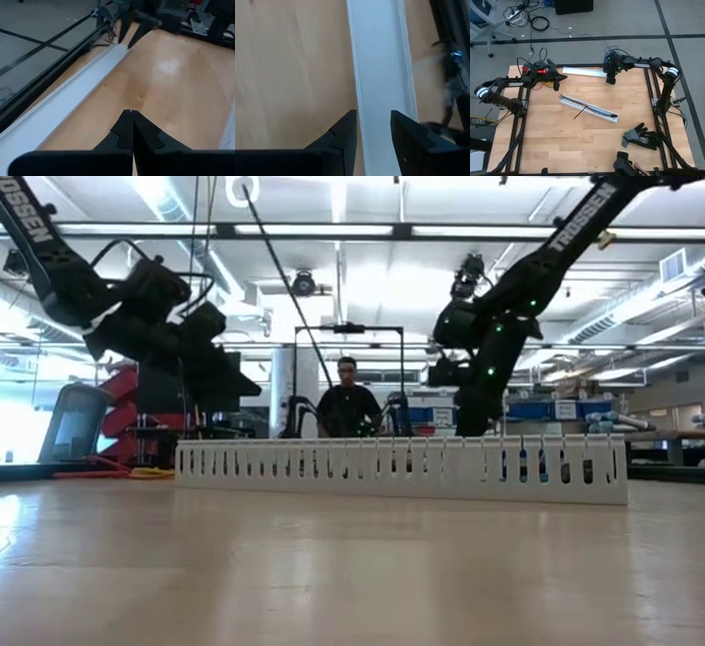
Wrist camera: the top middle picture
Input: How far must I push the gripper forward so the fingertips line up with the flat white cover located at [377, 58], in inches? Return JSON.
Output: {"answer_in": 2}
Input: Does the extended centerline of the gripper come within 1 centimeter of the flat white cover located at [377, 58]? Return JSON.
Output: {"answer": false}
